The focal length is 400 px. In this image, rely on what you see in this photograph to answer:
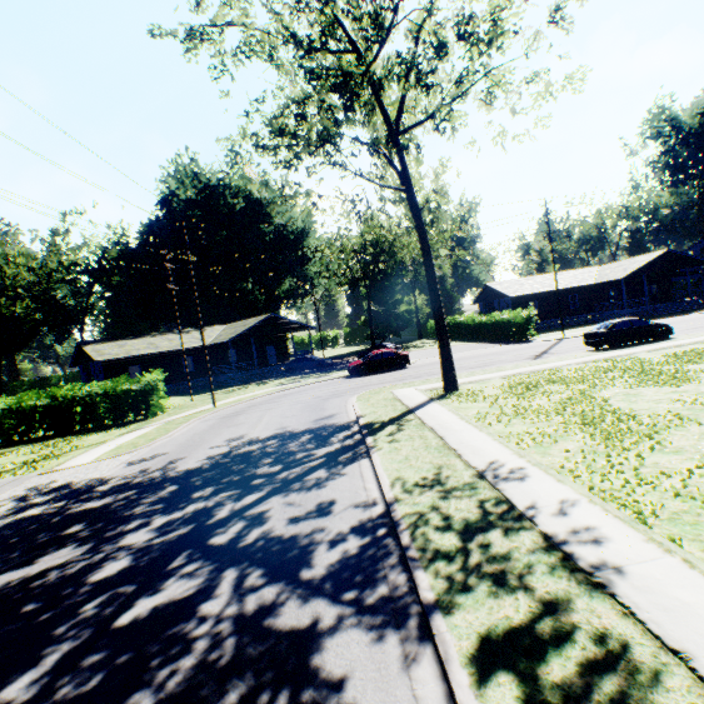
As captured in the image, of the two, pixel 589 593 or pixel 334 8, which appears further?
pixel 334 8

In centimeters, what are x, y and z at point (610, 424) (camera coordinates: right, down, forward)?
(691, 193, 1050)

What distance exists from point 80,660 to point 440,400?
14.0 metres

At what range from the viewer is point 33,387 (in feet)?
256

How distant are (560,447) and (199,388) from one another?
130 feet

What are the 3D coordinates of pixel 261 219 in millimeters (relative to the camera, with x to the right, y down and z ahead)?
(-13721, -20281, 61267)

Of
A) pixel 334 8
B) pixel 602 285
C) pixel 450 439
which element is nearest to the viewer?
pixel 450 439

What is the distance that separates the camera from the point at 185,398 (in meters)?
35.5

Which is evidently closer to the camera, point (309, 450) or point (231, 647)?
point (231, 647)

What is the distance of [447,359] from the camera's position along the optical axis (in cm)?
1846

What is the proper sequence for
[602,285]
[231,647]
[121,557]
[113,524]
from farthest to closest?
[602,285]
[113,524]
[121,557]
[231,647]

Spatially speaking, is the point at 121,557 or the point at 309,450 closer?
the point at 121,557

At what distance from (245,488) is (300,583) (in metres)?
4.84

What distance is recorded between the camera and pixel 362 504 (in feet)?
27.6

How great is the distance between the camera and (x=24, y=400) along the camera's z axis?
2588 centimetres

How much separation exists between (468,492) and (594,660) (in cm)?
402

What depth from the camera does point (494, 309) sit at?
1994 inches

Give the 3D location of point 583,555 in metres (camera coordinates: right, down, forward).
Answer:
(3.14, 2.76, 5.39)

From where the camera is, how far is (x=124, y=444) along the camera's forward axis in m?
18.6

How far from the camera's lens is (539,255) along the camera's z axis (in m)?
77.4

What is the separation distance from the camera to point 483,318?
45.9 metres

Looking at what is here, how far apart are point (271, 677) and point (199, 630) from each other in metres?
1.49

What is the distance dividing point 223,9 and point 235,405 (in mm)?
19876
